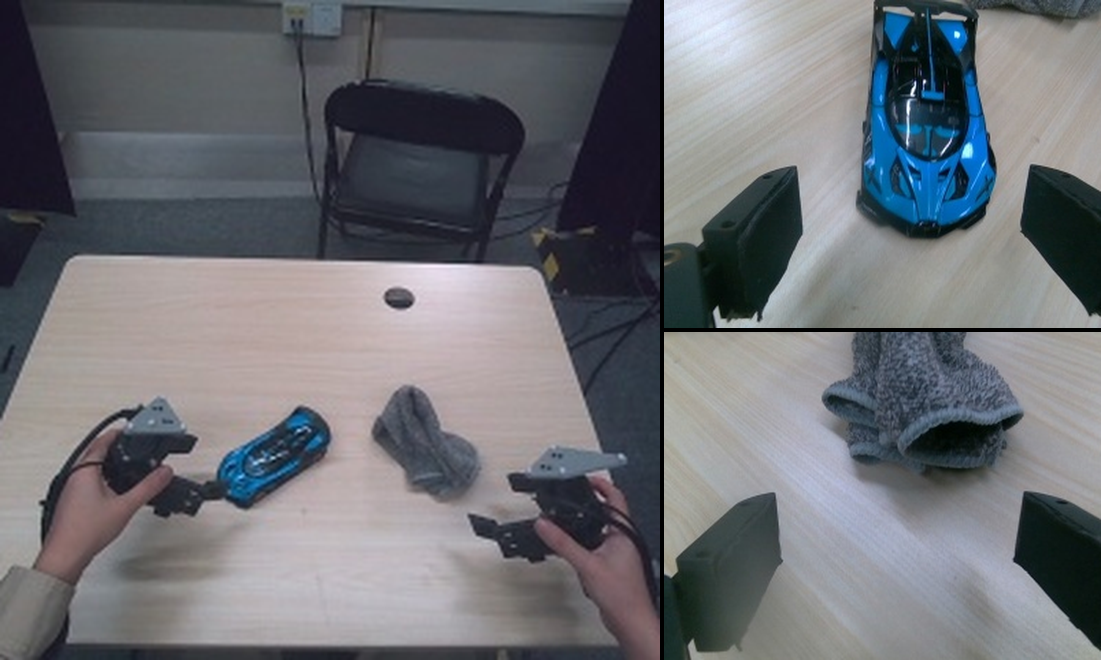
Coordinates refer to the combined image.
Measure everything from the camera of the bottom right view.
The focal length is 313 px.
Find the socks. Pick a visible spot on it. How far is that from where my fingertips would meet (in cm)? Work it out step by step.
Where the fingertips would meet: at (894, 509), depth ≈ 11.2 cm
Socks: at (925, 384), depth ≈ 11.0 cm
Forward = object depth - fingertip depth = 11.0 - 11.2 = -0.2 cm
Right of the fingertips ≈ 1.1 cm
Down from the fingertips ≈ -4.4 cm
Straight-line distance = √(forward² + right² + down²) = √((-0.2)² + 1.1² + (-4.4)²) = 4.5 cm
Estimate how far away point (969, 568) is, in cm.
13.4
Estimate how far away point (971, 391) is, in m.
0.136
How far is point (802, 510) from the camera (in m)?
0.155
